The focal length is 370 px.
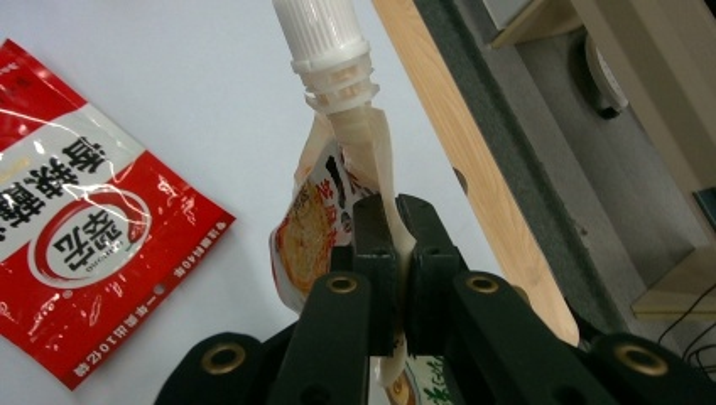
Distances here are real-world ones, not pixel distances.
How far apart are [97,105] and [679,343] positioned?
5.772ft

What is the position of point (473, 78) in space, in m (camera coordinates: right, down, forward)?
(0.449, -0.479, 1.399)

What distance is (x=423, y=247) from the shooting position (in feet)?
0.265

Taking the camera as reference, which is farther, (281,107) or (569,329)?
(569,329)

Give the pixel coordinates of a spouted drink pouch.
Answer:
(333, 181)

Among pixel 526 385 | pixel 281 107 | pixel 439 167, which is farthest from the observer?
pixel 439 167

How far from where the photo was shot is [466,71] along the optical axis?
1.397 metres

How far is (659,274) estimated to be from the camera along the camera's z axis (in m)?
1.459

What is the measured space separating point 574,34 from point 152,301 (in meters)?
2.085

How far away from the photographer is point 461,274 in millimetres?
75

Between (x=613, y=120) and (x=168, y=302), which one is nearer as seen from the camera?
(x=168, y=302)

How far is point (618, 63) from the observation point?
1.150m

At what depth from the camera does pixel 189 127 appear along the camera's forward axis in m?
0.334

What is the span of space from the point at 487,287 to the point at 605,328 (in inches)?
60.47

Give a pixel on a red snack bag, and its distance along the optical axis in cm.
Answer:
(80, 210), 28.0 cm

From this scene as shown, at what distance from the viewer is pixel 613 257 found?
4.569 feet

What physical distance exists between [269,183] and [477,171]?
269 millimetres

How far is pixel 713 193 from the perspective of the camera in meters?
1.048

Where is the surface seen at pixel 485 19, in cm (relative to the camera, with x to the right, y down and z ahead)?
(52.1, -74.4, 147.1)
